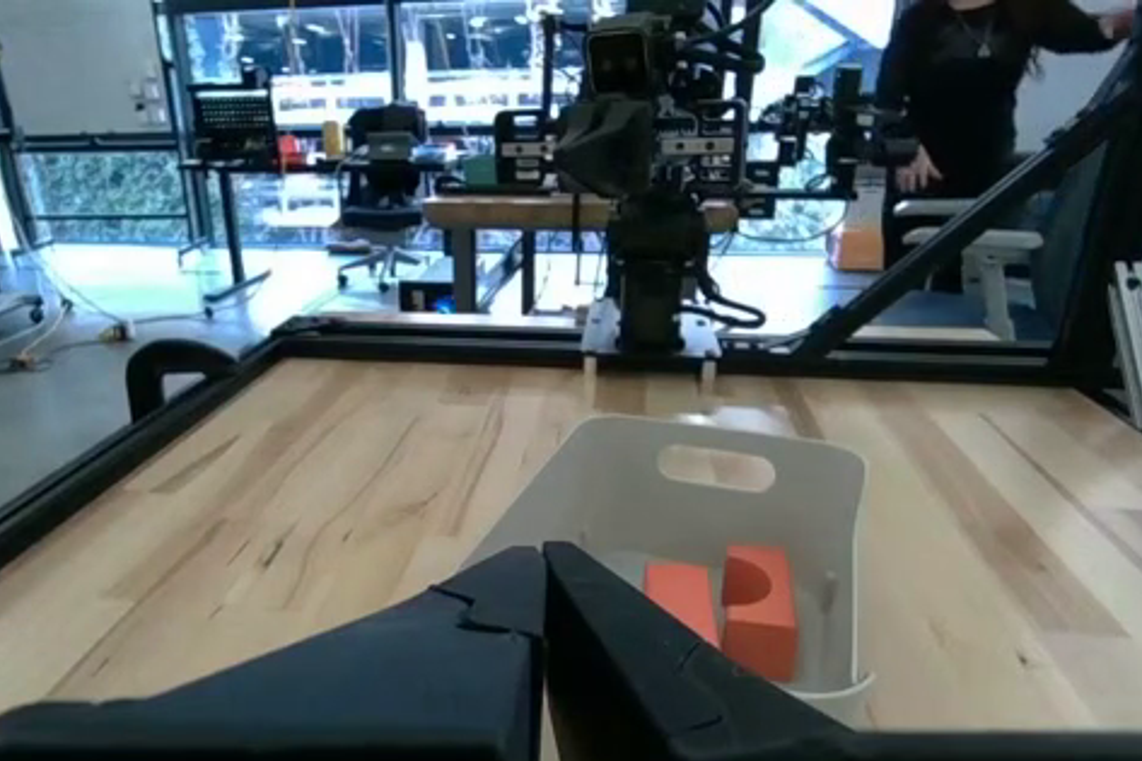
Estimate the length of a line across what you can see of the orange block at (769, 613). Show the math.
True span ~ 3.0 cm
Endpoints: (726, 615), (793, 612)
Apparent span = sqrt((793 - 726)**2 + (615 - 612)**2) = 67 px
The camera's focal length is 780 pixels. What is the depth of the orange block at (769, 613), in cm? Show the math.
Distance from the camera = focal length * true span / apparent span = 780 * 3.0 / 67 = 34.9 cm
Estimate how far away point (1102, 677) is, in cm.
34.2
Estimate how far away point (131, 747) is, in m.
0.036
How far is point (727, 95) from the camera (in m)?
0.612
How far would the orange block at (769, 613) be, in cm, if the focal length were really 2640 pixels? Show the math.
Distance from the camera = focal length * true span / apparent span = 2640 * 3.0 / 67 = 118.2 cm
